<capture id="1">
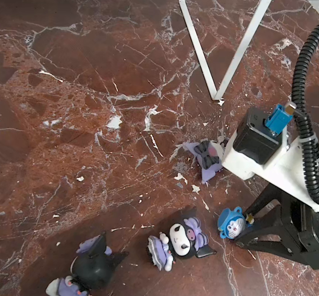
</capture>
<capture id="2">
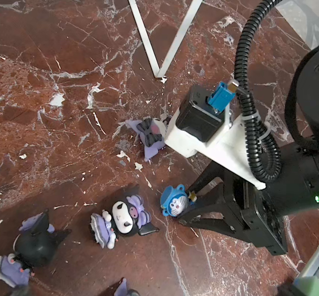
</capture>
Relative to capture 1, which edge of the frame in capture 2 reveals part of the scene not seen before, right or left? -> right
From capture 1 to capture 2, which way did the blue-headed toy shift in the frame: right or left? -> left
